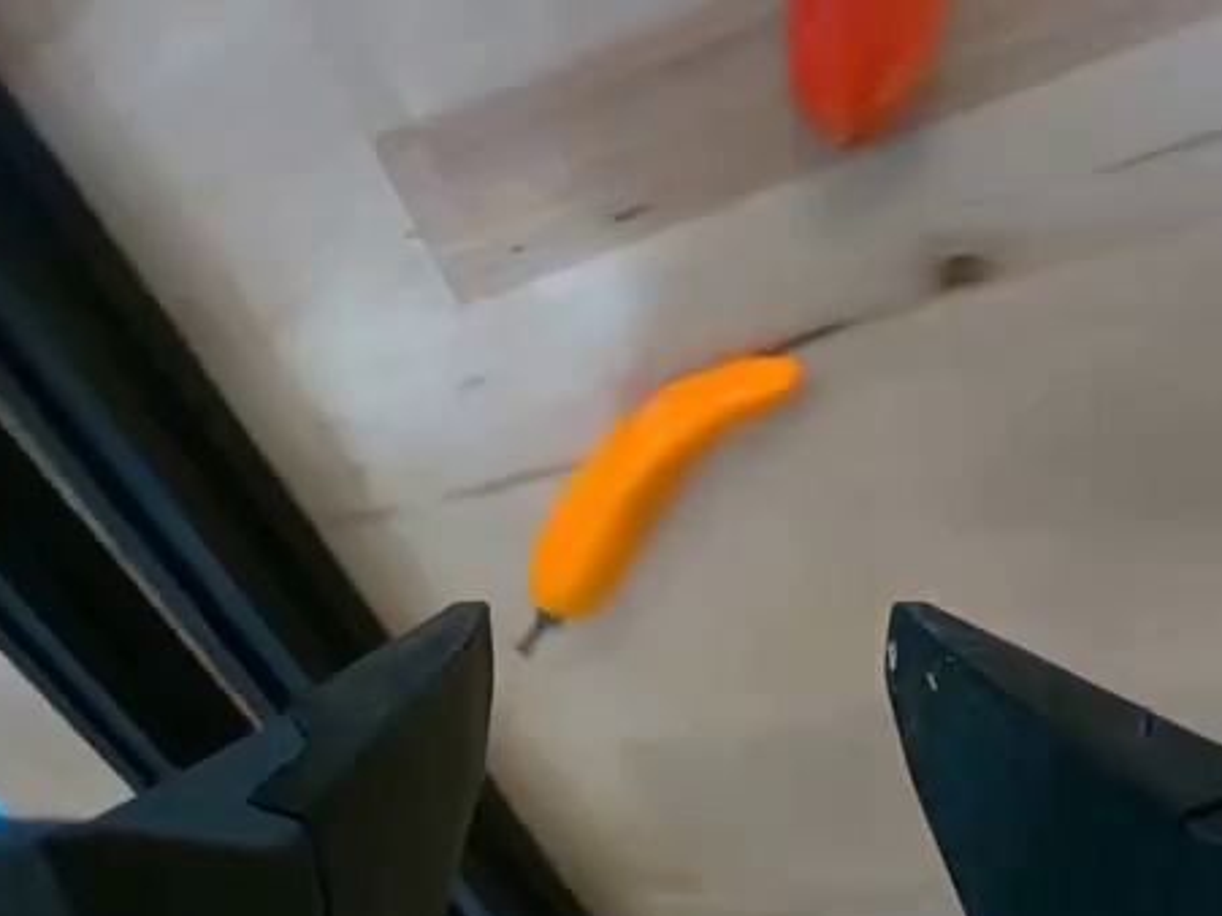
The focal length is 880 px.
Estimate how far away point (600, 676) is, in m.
0.164
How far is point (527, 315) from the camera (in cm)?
12.8
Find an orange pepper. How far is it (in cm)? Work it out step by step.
Location: (657, 489)
Edge pixels: (596, 448), (663, 508)
Apparent span = sqrt((663 - 596)^2 + (508 - 448)^2) = 90 px
Actual span: about 1.4 cm
Depth = focal length * actual span / apparent span = 880 * 1.4 / 90 = 13.7 cm
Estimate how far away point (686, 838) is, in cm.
18.2
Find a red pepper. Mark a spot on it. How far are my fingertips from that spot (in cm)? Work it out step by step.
Where the fingertips would meet: pixel (702, 649), depth: about 11.0 cm
Red pepper: pixel (860, 55), depth: about 9.2 cm
Forward = object depth - fingertip depth = 9.2 - 11.0 = -1.8 cm
Right of the fingertips: about 1.5 cm
Down from the fingertips: about -6.5 cm
Total distance = sqrt(forward^2 + right^2 + down^2) = sqrt((-1.8)^2 + 1.5^2 + (-6.5)^2) = 6.9 cm
